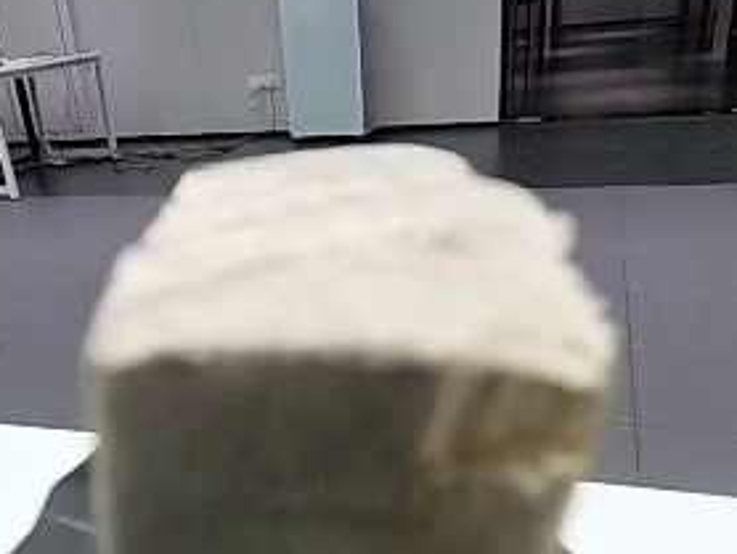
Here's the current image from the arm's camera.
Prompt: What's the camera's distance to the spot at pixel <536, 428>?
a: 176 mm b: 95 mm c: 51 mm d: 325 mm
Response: c

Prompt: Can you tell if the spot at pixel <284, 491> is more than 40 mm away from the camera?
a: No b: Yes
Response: b

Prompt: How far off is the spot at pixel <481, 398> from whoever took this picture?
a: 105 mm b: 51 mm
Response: b

